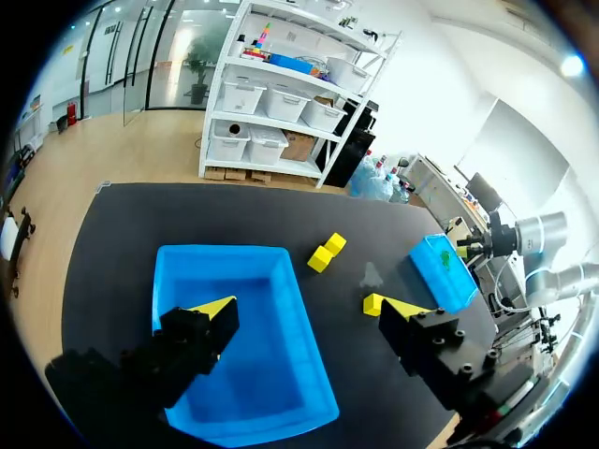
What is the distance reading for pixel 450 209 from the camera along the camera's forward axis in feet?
8.288

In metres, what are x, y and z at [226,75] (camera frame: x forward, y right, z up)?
(1.156, -0.683, 1.268)

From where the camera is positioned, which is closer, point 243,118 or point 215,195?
point 215,195

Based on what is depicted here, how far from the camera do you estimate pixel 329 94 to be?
1.593m

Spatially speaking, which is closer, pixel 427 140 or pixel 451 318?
pixel 451 318

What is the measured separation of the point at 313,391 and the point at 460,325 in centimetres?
49.0

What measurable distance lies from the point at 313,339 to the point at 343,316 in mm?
118

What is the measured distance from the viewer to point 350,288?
1.149 ft

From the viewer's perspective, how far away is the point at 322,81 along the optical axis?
3.660 ft

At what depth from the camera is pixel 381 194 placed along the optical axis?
1.740m

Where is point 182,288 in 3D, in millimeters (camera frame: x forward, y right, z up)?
(225, -176, -84)

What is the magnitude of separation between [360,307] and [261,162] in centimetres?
146.5

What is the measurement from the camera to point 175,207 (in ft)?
1.008

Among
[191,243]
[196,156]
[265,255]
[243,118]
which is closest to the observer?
[265,255]

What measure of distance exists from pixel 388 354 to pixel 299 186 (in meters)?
1.659

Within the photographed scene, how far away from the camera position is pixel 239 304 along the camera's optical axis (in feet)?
0.820

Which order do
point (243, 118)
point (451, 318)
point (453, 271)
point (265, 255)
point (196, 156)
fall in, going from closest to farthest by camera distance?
point (451, 318) < point (265, 255) < point (453, 271) < point (243, 118) < point (196, 156)

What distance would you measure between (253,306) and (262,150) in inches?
55.68

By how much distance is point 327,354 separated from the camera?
249 mm

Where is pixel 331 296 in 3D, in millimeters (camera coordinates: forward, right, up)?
(324, 40, -117)

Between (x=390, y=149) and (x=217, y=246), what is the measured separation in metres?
2.841

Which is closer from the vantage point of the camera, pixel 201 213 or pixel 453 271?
pixel 201 213

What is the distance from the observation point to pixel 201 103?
6.923ft
